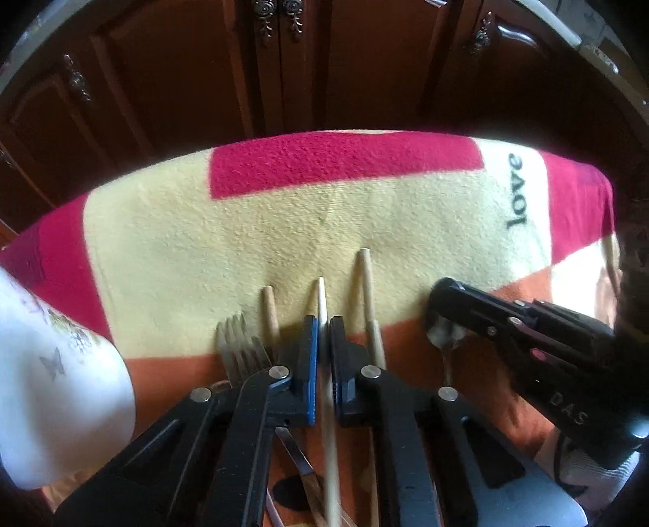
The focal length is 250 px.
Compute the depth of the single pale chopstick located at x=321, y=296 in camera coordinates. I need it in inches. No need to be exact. 5 in.
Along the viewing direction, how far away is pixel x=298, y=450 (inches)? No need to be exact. 4 in.
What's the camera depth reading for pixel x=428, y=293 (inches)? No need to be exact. 5 in.
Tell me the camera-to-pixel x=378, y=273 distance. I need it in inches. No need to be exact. 5 in.
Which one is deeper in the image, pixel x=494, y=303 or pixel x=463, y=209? Pixel x=463, y=209.
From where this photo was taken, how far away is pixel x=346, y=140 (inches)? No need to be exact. 5 in.
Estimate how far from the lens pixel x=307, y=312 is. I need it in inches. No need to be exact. 5 in.
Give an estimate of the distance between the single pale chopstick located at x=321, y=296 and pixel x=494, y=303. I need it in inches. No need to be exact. 4 in.
